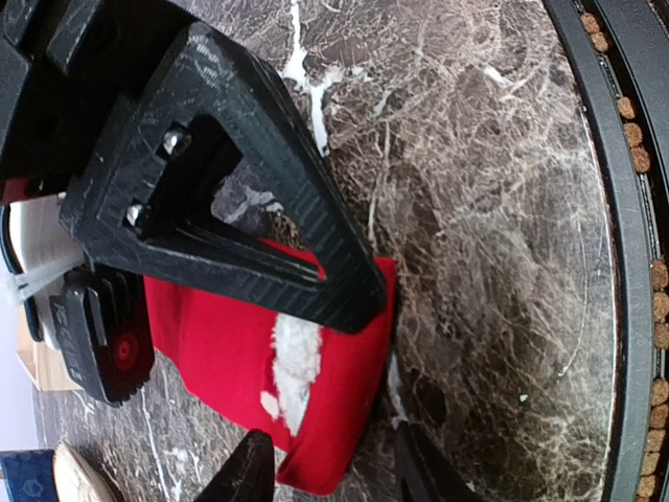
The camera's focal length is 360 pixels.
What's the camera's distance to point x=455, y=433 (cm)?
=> 9.4cm
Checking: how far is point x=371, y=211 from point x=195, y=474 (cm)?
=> 16.3cm
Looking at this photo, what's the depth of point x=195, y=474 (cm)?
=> 15.9cm
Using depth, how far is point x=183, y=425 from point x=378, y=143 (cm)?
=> 16.9cm
